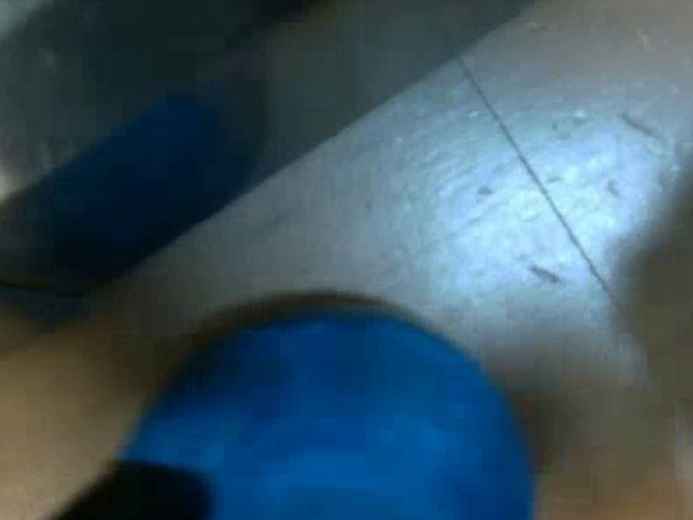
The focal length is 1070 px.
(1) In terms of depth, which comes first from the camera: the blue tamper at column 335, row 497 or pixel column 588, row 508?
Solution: The blue tamper at column 335, row 497.
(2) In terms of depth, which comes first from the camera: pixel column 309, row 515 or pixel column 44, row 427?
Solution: Pixel column 309, row 515.
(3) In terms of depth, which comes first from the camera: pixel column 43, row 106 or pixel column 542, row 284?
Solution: Pixel column 43, row 106.
